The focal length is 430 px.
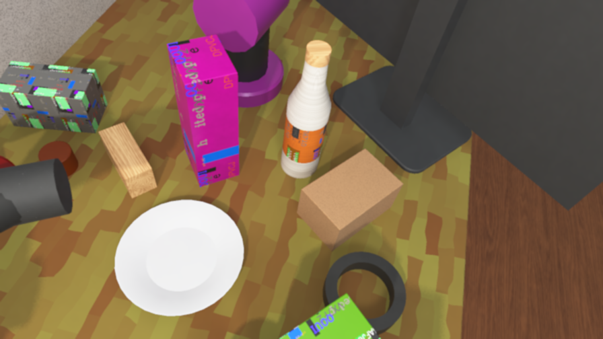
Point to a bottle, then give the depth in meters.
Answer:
[307,114], 0.573 meters

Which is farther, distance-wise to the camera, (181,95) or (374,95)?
(374,95)

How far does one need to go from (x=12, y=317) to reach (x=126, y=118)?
0.33 metres

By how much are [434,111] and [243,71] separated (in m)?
0.35

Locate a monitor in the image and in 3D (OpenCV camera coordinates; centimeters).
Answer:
[486, 82], at (25.9, -12.2, 61.0)

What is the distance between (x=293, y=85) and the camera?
2.660 feet

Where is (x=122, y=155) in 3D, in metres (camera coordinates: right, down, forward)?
(-0.255, -0.021, 0.620)

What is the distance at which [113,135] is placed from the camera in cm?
63.9

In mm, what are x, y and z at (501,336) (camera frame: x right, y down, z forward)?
(603, 504, 1310)

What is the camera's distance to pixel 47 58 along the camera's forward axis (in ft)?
3.19

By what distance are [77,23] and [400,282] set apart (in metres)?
0.95

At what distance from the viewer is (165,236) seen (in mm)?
602

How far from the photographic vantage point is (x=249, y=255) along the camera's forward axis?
60.2cm

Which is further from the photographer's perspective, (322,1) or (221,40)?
(322,1)

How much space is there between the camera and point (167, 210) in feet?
2.01

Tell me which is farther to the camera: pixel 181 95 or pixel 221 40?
pixel 221 40

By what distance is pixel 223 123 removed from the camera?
22.37 inches

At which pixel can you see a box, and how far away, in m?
(52, 97), 0.633 m

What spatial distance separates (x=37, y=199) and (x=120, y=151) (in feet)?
0.82

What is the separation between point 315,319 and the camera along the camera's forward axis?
1.315 feet
